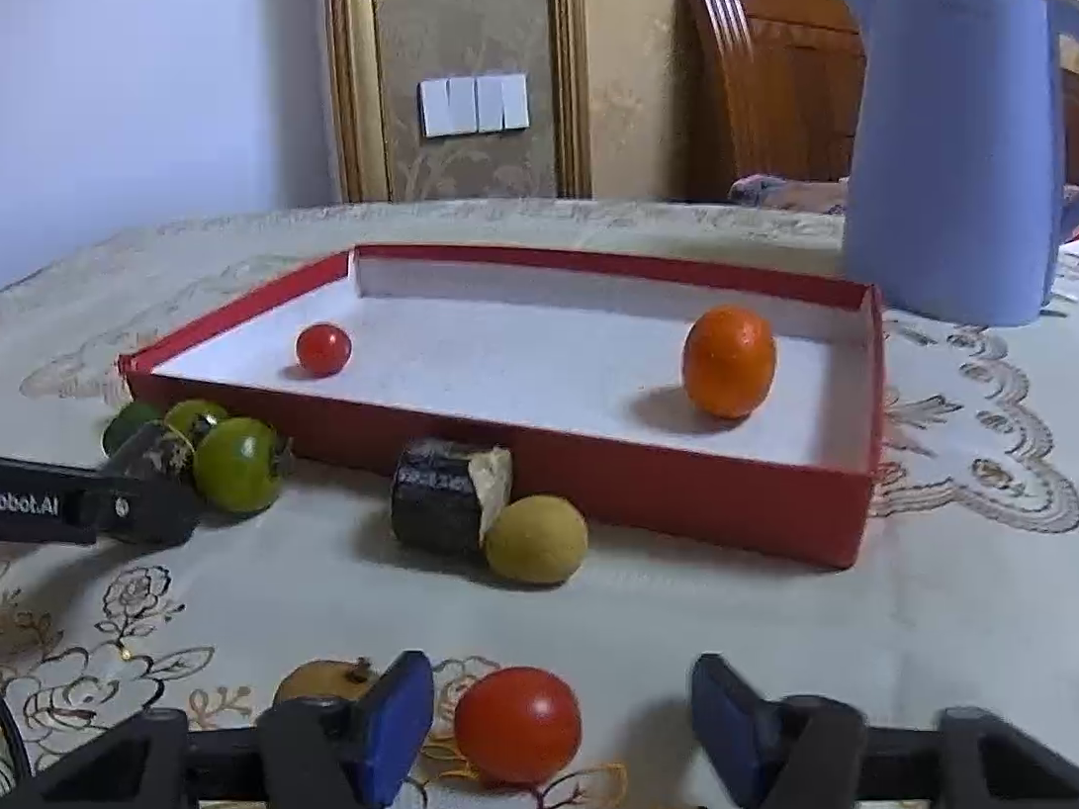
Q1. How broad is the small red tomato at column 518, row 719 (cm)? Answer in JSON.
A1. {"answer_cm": 2.7}

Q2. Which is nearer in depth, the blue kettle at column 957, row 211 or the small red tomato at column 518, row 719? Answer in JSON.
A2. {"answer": "small red tomato"}

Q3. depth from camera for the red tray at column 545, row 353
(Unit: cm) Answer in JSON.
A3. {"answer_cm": 35.8}

